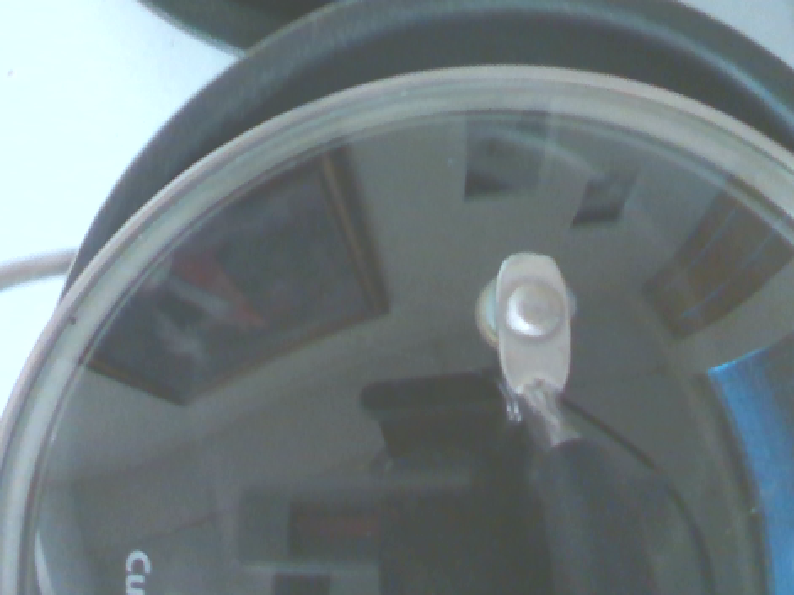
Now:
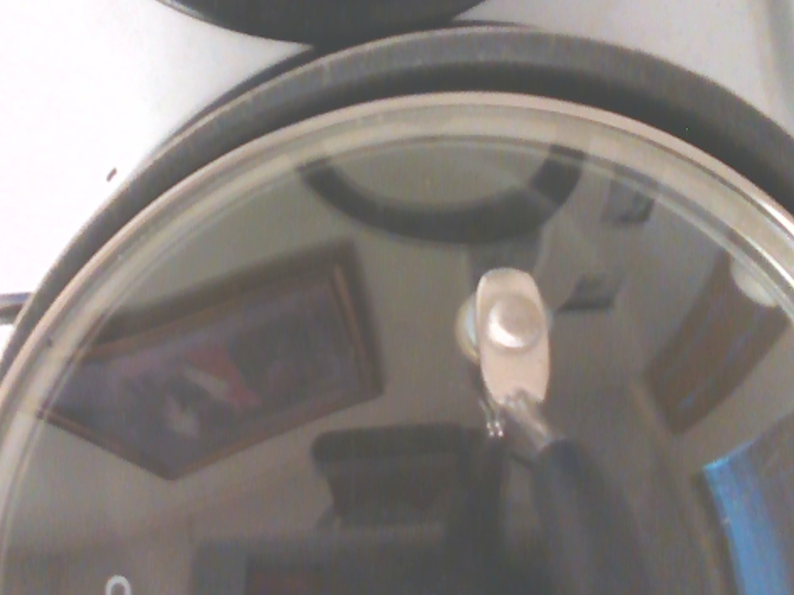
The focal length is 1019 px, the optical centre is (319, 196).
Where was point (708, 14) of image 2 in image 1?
[741, 4]
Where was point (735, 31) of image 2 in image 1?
[770, 16]
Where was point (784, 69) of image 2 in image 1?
out of view
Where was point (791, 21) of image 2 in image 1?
out of view
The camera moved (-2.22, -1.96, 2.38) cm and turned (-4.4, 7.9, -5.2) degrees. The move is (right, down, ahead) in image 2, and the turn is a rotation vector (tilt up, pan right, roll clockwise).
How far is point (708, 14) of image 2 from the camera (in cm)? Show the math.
Same point in image 1: (741, 4)
Lens distortion: small
Without the rotation = (741, 4) rotated by (4.4, -7.9, 5.2) degrees = (608, -35)
Disparity in x = 608 - 708 = -100 px
Pixels from centre = 608 - 319 = 289 px
Depth = (focal length * move right - pixels from centre * move ahead) / disparity = (1019 * (-2.22) - 289 * 2.38) / (-100) = (-2262.18 - 687.82) / (-100) = -2950 / (-100) = 29.5 cm
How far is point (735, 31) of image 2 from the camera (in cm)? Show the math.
Same point in image 1: (770, 16)
Lens distortion: small
Without the rotation = (770, 16) rotated by (4.4, -7.9, 5.2) degrees = (633, -20)
Disparity in x = 633 - 735 = -102 px
Pixels from centre = 633 - 319 = 314 px
Depth = (focal length * move right - pixels from centre * move ahead) / disparity = (1019 * (-2.22) - 314 * 2.38) / (-102) = (-2262.18 - 747.32) / (-102) = -3009.5 / (-102) = 29.5 cm
